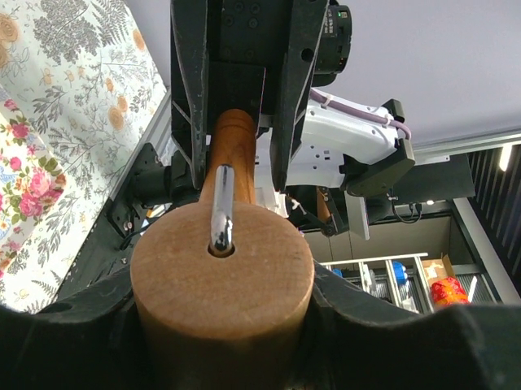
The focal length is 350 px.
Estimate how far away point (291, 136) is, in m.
0.19
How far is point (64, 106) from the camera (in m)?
0.46
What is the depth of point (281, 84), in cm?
19.6
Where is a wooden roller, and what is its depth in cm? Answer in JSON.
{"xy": [221, 305], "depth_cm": 6.6}
